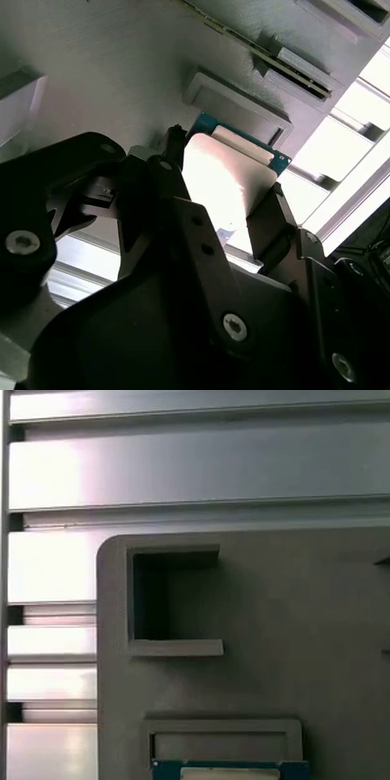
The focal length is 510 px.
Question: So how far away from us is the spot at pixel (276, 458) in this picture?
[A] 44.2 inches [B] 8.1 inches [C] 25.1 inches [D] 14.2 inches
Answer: [B]

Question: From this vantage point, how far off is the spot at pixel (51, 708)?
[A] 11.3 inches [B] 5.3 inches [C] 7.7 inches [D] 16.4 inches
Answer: [C]

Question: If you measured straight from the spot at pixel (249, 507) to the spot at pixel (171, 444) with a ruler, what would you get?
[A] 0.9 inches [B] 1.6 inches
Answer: [B]

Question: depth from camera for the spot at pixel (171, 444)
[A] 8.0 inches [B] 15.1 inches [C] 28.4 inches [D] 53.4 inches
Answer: [A]

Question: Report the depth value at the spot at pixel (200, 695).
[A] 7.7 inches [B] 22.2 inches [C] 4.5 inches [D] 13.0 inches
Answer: [A]

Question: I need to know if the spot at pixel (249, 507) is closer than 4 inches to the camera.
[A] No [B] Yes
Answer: [A]

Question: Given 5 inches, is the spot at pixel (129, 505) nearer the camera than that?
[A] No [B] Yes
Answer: [A]

